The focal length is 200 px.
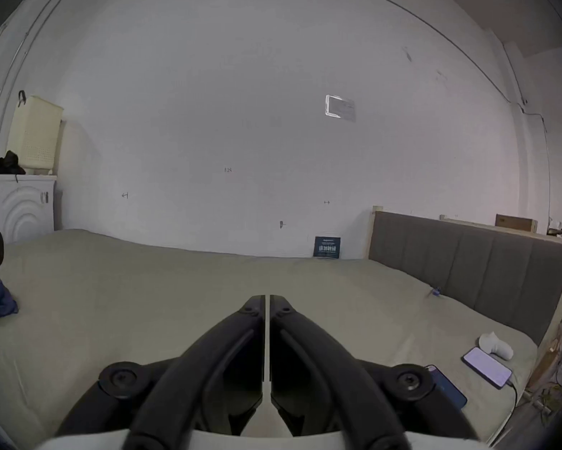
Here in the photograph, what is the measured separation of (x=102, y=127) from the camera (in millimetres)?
869

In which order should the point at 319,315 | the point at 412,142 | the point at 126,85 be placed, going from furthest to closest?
the point at 412,142 > the point at 126,85 > the point at 319,315

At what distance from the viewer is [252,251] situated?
1.169 m

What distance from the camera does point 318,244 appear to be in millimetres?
1241

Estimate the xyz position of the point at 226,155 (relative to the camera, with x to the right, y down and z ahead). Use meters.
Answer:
(-0.301, -0.385, 1.066)

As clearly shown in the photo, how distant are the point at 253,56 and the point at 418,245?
142.6 cm

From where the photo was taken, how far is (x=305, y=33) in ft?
3.324

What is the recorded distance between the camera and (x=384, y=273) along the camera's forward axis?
2.880 feet

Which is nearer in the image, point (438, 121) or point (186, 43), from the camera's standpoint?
point (186, 43)

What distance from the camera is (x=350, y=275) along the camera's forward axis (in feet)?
2.916

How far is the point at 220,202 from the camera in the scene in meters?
1.096

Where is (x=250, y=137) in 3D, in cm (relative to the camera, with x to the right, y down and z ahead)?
(-17.2, -49.4, 107.5)

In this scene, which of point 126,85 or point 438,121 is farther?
point 438,121

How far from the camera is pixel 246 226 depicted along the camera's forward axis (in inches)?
45.00

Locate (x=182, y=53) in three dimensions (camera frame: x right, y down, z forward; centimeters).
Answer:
(-63.1, -110.0, 89.3)

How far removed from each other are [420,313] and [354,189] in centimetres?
88.4

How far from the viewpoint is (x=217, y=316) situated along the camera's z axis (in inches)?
19.54

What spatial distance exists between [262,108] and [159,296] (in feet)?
3.556

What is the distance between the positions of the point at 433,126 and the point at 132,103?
7.628 feet

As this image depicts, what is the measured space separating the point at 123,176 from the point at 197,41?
3.349ft

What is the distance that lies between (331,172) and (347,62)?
0.861m

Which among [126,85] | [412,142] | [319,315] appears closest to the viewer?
[319,315]

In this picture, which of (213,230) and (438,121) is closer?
(213,230)
